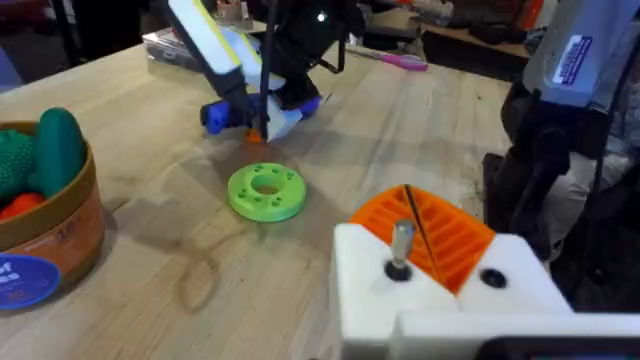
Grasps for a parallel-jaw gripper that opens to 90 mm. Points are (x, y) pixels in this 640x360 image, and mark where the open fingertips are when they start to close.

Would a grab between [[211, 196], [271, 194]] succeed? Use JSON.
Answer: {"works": true}

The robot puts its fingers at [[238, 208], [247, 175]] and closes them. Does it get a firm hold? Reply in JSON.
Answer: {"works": false, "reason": "too_narrow"}

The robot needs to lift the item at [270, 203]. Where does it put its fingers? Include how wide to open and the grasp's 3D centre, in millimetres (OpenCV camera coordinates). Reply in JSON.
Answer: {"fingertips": [[251, 232], [266, 191]], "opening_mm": 70, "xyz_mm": [-63, 30, 400]}

